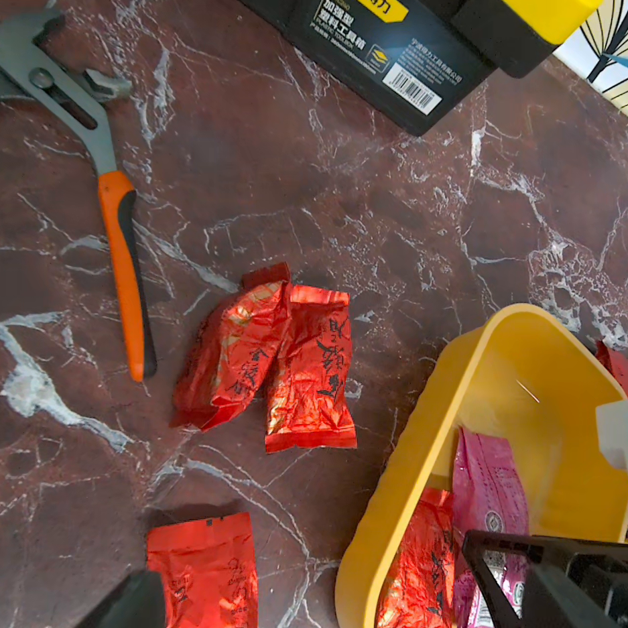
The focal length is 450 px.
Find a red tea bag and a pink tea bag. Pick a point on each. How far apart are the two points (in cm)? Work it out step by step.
Red tea bag: at (309, 419), depth ≈ 26.3 cm
Pink tea bag: at (488, 499), depth ≈ 30.1 cm
Offset across the image ≈ 12.9 cm
Depth offset = 30.1 - 26.3 = 3.8 cm
Straight-line distance = √(offset across the image² + depth offset²) = √(12.9² + 3.8²) = 13.4 cm
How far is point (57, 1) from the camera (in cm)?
27.0
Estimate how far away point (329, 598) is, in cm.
28.1
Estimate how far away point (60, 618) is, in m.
0.22
